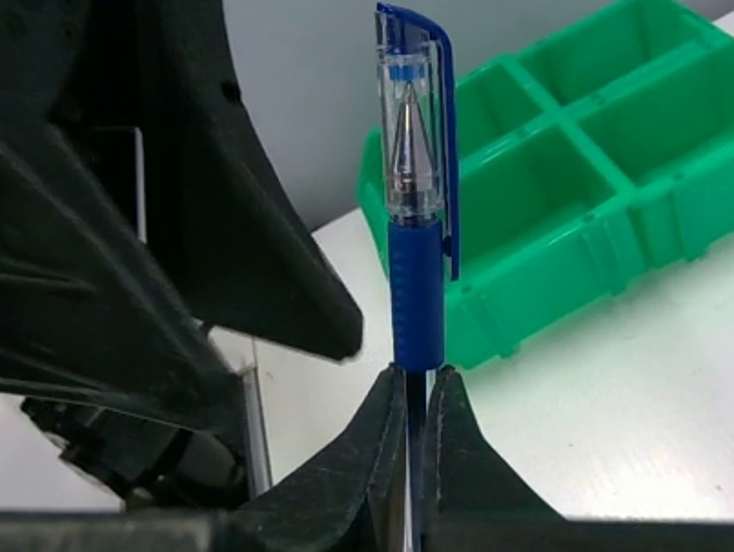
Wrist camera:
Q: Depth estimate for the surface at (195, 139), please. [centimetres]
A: Roughly 19.1 centimeters.
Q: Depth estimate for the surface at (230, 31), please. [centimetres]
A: Roughly 63.1 centimeters.
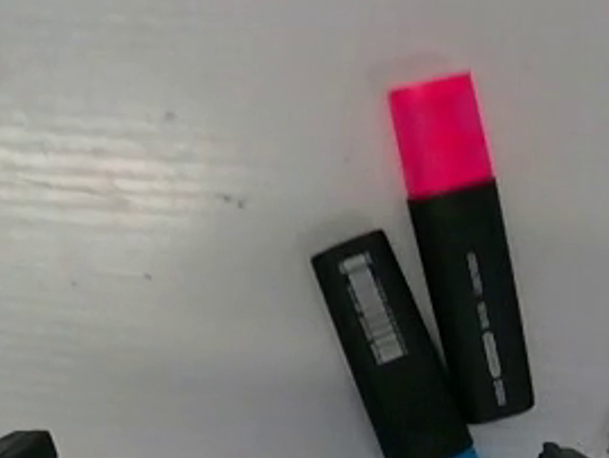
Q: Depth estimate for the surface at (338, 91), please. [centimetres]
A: Roughly 27.7 centimeters.
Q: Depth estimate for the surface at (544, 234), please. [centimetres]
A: Roughly 28.2 centimeters.
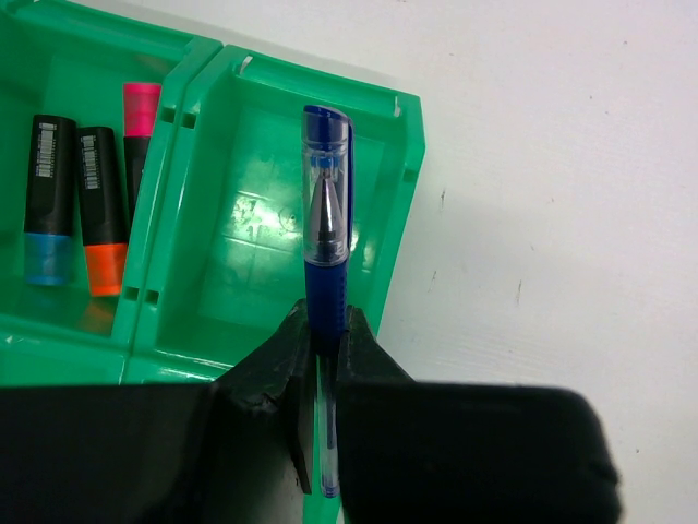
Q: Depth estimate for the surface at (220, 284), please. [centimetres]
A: Roughly 28.7 centimeters.
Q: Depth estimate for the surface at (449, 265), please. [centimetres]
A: Roughly 30.2 centimeters.
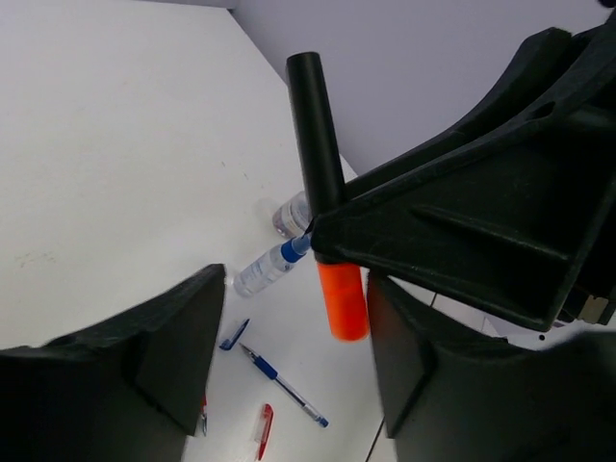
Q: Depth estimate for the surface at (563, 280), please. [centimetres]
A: Roughly 11.3 centimeters.
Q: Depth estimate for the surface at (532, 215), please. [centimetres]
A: Roughly 11.8 centimeters.
